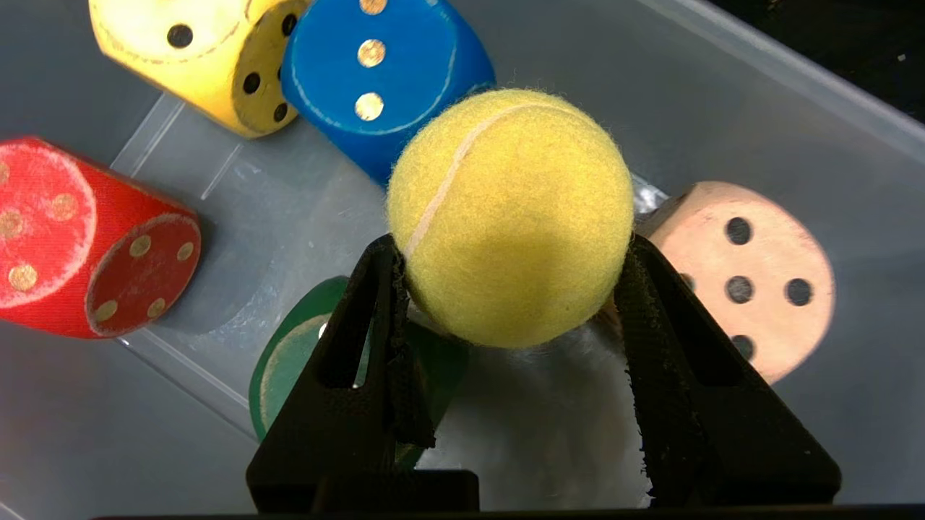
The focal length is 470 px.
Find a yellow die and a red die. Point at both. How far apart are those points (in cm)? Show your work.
Yellow die: at (188, 57), depth ≈ 13.1 cm
Red die: at (72, 237), depth ≈ 12.8 cm
Gap in the image plane ≈ 5.9 cm
Depth gap = 13.1 - 12.8 = 0.3 cm
Total distance = √(gap in the image plane² + depth gap²) = √(5.9² + 0.3²) = 5.9 cm
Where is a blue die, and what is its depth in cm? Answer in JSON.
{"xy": [382, 71], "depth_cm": 13.5}
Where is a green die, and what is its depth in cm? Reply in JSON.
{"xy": [288, 354], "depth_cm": 13.3}
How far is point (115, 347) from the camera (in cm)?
16.9
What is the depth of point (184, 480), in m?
0.139
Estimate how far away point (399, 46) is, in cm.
13.5
